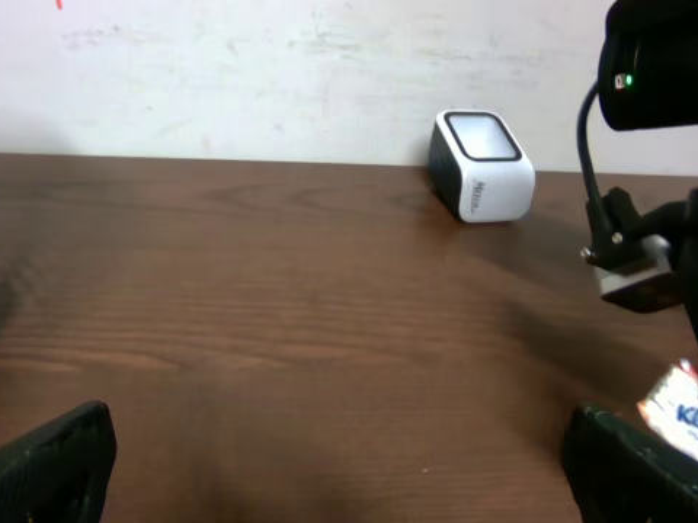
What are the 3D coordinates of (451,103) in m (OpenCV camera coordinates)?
(0.129, -0.199, 0.598)

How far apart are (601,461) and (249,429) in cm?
22.9

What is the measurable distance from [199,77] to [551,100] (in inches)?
17.29

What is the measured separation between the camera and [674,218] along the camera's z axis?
22.2 cm

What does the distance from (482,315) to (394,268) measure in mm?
89

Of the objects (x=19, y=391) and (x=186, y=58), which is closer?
(x=19, y=391)

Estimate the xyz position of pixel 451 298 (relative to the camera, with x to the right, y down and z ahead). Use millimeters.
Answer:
(86, 31, 403)

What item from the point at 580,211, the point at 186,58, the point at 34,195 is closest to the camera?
the point at 34,195

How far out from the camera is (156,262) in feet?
1.33

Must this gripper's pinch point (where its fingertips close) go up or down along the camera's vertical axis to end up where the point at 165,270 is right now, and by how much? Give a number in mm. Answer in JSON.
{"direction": "up", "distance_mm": 26}

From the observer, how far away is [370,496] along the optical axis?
0.824 feet

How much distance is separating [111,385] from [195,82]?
0.38 metres

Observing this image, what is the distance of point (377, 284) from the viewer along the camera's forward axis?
41.0 centimetres

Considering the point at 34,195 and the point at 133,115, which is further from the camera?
the point at 133,115

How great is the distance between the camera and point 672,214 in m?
0.22

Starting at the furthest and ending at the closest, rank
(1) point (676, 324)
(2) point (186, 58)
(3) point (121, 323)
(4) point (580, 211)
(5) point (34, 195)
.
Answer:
(4) point (580, 211)
(2) point (186, 58)
(5) point (34, 195)
(1) point (676, 324)
(3) point (121, 323)

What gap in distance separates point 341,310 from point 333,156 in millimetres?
299

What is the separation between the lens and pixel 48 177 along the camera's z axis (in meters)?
0.51

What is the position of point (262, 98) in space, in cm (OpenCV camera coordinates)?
(-10.4, -19.7, 56.5)

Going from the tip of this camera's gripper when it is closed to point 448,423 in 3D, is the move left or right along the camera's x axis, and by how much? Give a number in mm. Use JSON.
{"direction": "right", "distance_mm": 66}

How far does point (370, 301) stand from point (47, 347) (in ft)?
0.77

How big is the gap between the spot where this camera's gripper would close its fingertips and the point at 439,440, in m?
0.21

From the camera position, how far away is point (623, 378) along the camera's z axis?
1.129ft

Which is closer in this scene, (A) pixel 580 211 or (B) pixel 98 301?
(B) pixel 98 301

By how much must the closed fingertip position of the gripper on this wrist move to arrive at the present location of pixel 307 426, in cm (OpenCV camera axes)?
(-2.1, 6.5, 18.8)

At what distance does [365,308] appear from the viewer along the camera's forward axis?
0.38 meters

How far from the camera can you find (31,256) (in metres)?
0.39
